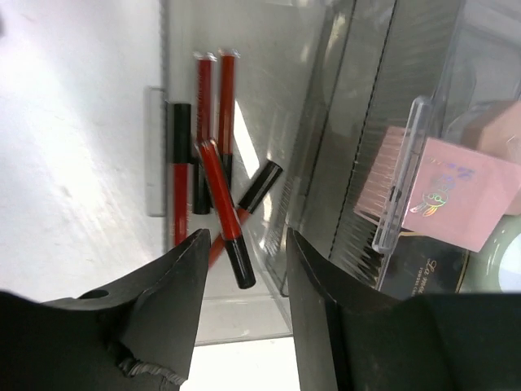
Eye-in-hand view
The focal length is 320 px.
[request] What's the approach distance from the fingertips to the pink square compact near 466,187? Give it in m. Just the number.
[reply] 0.030
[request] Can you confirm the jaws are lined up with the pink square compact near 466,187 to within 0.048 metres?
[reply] No
